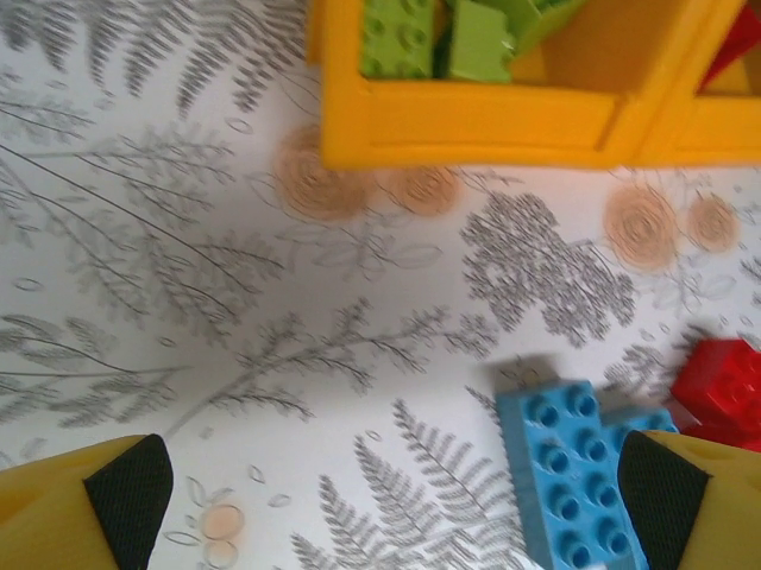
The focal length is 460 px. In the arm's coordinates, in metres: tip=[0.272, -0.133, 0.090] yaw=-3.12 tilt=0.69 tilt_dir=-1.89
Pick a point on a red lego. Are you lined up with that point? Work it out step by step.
Red lego: at (717, 385)
Where the gripper would land, going straight down: (335, 421)
Offset right in the picture ≈ 0.154 m
Offset up in the picture ≈ 0.010 m
Picture right, in the arm's axes = (cos(yaw), sin(yaw)) = (cos(-3.12), sin(-3.12)) = (-1.000, -0.022)
Picture up, in the arm's axes = (-sin(yaw), cos(yaw)) = (0.022, -1.000)
Move = offset right * picture right + offset up * picture up = 0.154 * (-1.000, -0.022) + 0.010 * (0.022, -1.000) = (-0.154, -0.013) m
Goal = tip + move = (0.272, -0.133) + (-0.154, -0.013) = (0.118, -0.146) m
Distance to move = sqrt((-0.154)^2 + (-0.013)^2) = 0.155 m
Lined up (within 0.02 m)? 0.155 >= 0.02, so no
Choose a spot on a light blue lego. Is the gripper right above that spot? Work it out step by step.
Light blue lego: at (620, 422)
Where the gripper would land, going straight down: (335, 421)
Offset right in the picture ≈ 0.108 m
Offset up in the picture ≈ -0.003 m
Picture right, in the arm's axes = (cos(yaw), sin(yaw)) = (cos(-3.12), sin(-3.12)) = (-1.000, -0.022)
Picture up, in the arm's axes = (-sin(yaw), cos(yaw)) = (0.022, -1.000)
Move = offset right * picture right + offset up * picture up = 0.108 * (-1.000, -0.022) + (-0.003) * (0.022, -1.000) = (-0.108, 0.001) m
Goal = tip + move = (0.272, -0.133) + (-0.108, 0.001) = (0.164, -0.132) m
Distance to move = sqrt((-0.108)^2 + 0.001^2) = 0.108 m
Lined up (within 0.02 m)? 0.108 >= 0.02, so no
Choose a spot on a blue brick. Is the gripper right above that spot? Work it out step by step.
Blue brick: at (564, 475)
Where the gripper would land, going straight down: (335, 421)
Offset right in the picture ≈ 0.079 m
Offset up in the picture ≈ -0.021 m
Picture right, in the arm's axes = (cos(yaw), sin(yaw)) = (cos(-3.12), sin(-3.12)) = (-1.000, -0.022)
Picture up, in the arm's axes = (-sin(yaw), cos(yaw)) = (0.022, -1.000)
Move = offset right * picture right + offset up * picture up = 0.079 * (-1.000, -0.022) + (-0.021) * (0.022, -1.000) = (-0.079, 0.019) m
Goal = tip + move = (0.272, -0.133) + (-0.079, 0.019) = (0.193, -0.114) m
Distance to move = sqrt((-0.079)^2 + 0.019^2) = 0.081 m
Lined up (within 0.02 m)? 0.081 >= 0.02, so no
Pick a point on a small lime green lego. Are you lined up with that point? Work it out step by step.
Small lime green lego: at (482, 50)
Where the gripper would land, going straight down: (335, 421)
Offset right in the picture ≈ 0.047 m
Offset up in the picture ≈ 0.130 m
Picture right, in the arm's axes = (cos(yaw), sin(yaw)) = (cos(-3.12), sin(-3.12)) = (-1.000, -0.022)
Picture up, in the arm's axes = (-sin(yaw), cos(yaw)) = (0.022, -1.000)
Move = offset right * picture right + offset up * picture up = 0.047 * (-1.000, -0.022) + 0.130 * (0.022, -1.000) = (-0.044, -0.131) m
Goal = tip + move = (0.272, -0.133) + (-0.044, -0.131) = (0.228, -0.264) m
Distance to move = sqrt((-0.044)^2 + (-0.131)^2) = 0.138 m
Lined up (within 0.02 m)? 0.138 >= 0.02, so no
